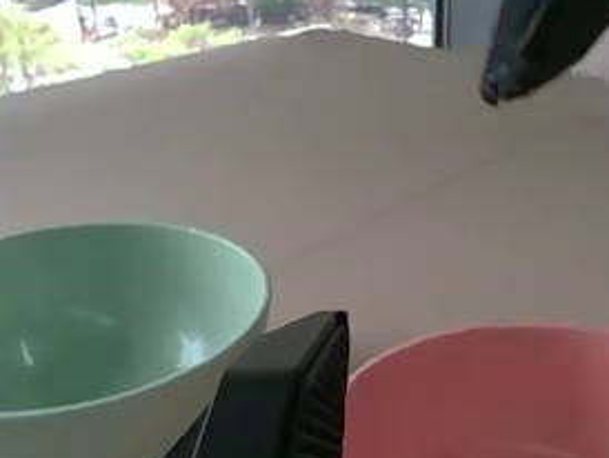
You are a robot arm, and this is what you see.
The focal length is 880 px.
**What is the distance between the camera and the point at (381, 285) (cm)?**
41.4 centimeters.

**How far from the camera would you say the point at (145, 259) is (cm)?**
37.4 centimeters.

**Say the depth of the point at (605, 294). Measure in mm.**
393 millimeters.

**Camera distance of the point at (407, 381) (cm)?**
26.8 centimeters.

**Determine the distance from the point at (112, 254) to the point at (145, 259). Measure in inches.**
0.6 inches.

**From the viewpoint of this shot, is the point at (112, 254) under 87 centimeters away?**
Yes.

